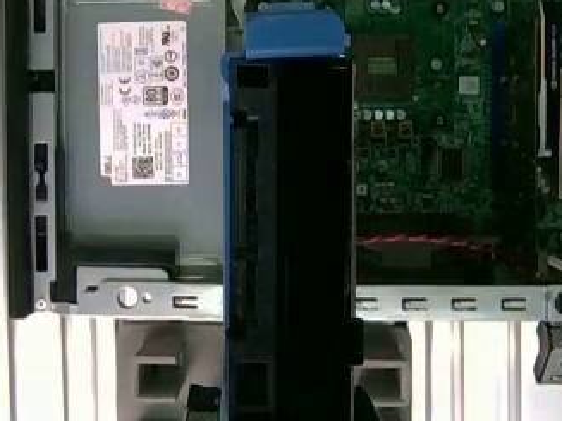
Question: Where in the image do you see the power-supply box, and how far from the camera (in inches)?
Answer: (143, 152), 13 inches

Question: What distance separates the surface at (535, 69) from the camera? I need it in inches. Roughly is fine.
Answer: 15 inches.

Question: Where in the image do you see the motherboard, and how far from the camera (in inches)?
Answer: (451, 64), 18 inches

